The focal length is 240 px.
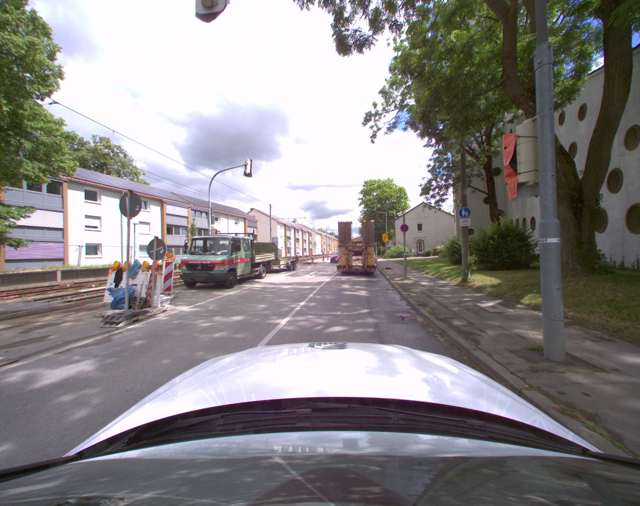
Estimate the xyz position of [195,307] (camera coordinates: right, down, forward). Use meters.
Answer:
(-3.67, 1.58, 6.84)

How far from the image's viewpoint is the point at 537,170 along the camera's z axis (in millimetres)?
3108

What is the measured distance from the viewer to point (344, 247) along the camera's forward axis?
15.0 meters

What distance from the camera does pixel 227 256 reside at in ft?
33.8

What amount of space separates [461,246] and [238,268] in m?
12.6

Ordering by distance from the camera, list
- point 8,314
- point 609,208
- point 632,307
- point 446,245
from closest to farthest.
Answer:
point 632,307 < point 8,314 < point 609,208 < point 446,245

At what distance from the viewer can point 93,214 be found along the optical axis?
75.5ft

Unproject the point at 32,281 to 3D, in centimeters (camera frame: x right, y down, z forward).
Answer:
(-1480, 150, 1214)

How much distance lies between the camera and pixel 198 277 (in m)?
9.43

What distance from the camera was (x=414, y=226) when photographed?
38828 millimetres

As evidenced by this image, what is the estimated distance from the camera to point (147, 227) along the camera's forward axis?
2784 cm

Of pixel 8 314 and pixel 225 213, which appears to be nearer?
pixel 8 314

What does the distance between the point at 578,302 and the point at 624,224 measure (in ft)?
21.5

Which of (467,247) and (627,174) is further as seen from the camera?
(467,247)

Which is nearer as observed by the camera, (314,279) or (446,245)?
(314,279)

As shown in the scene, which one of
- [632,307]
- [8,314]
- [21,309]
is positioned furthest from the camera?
[21,309]

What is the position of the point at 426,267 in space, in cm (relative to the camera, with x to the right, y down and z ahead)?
(677, 103, 1588)

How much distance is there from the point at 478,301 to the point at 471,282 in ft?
8.93

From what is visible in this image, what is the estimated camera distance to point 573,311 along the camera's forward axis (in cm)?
453

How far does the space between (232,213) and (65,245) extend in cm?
2267

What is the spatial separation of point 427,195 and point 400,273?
38.4 ft

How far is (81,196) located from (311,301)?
27294mm

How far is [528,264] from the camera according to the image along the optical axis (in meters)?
10.9
